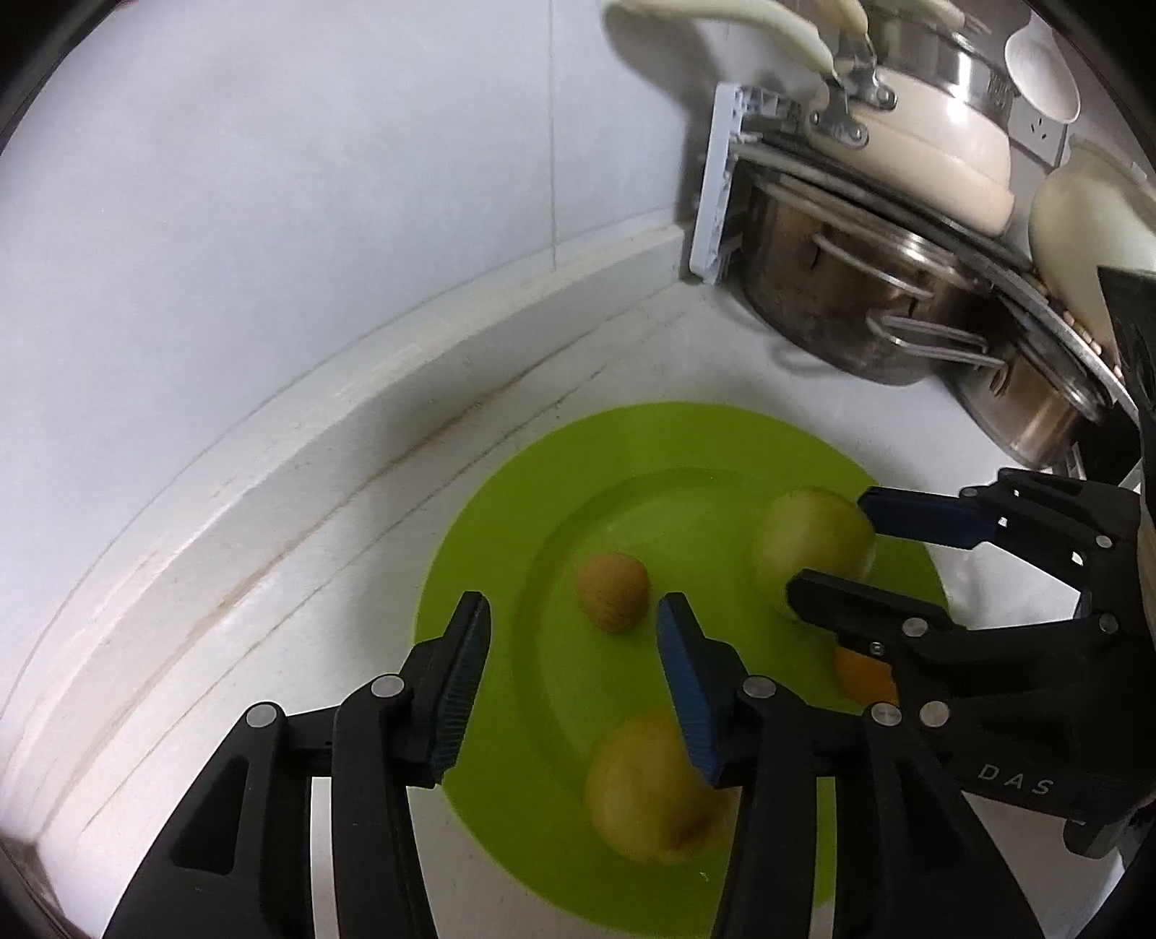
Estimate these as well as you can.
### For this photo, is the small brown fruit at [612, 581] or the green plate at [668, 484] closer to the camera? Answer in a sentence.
The nearer to the camera, of the small brown fruit at [612, 581] and the green plate at [668, 484], is the small brown fruit.

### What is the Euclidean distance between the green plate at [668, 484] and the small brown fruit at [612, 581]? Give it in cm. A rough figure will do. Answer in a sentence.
Going straight from the green plate at [668, 484] to the small brown fruit at [612, 581] covers 6 cm.

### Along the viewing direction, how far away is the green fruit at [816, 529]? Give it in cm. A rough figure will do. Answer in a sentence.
The camera is separated from the green fruit at [816, 529] by 13 cm.

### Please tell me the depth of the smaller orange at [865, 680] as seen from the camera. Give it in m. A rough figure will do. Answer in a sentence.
The distance from the camera to the smaller orange at [865, 680] is 0.12 m.

